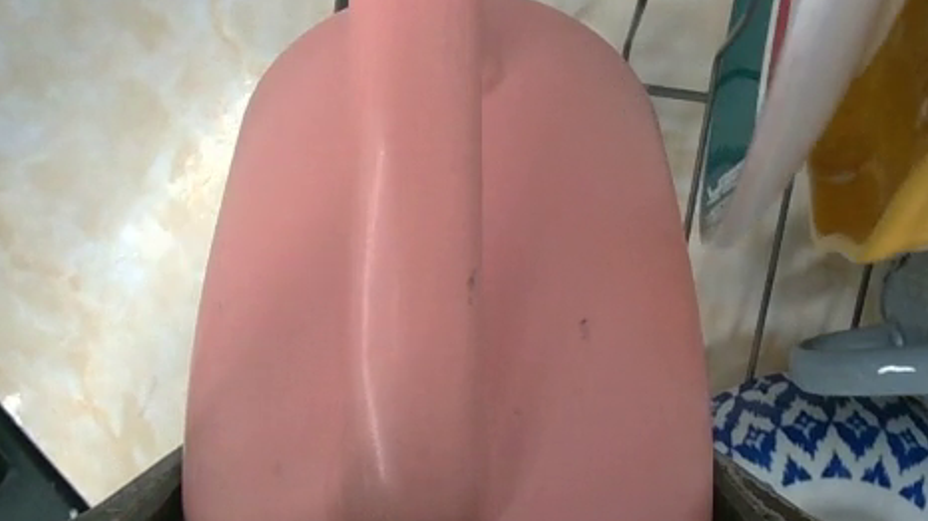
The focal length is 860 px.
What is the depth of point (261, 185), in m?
0.111
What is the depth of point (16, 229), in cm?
37.0
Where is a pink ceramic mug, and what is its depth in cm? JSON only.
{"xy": [435, 313], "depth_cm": 8.2}
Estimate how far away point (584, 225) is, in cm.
10.8
